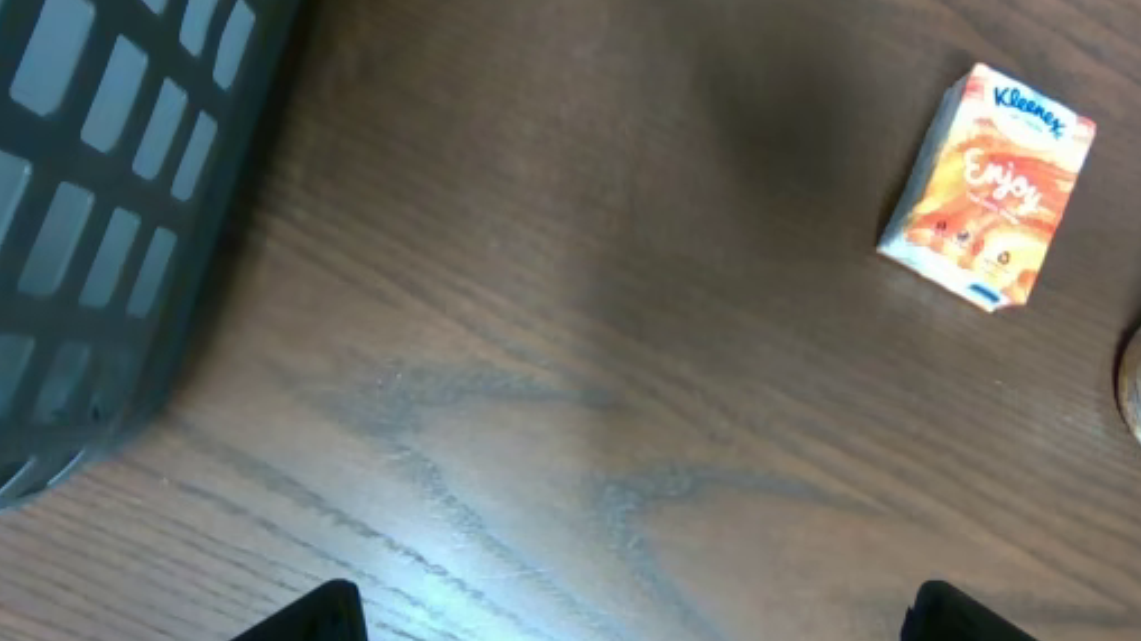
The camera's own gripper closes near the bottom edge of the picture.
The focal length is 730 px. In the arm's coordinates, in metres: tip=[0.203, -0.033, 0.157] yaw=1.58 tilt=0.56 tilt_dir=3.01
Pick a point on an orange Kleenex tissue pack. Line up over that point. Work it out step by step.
Orange Kleenex tissue pack: at (976, 218)
Going straight down, the gripper lands at: (586, 503)
Error right in the image ~ 0.131 m
Error up in the image ~ 0.099 m
Image right, in the arm's axes = (cos(yaw), sin(yaw)) = (cos(1.58), sin(1.58)) = (-0.009, 1.000)
Image up, in the arm's axes = (-sin(yaw), cos(yaw)) = (-1.000, -0.009)
Move = error right * image right + error up * image up = 0.131 * (-0.009, 1.000) + 0.099 * (-1.000, -0.009) = (-0.100, 0.130) m
Target = tip + move = (0.203, -0.033) + (-0.100, 0.130) = (0.103, 0.097) m
Length of the move = sqrt((-0.100)**2 + 0.130**2) = 0.164 m
Lined up before the move (within 0.02 m)? 0.164 >= 0.02, so no
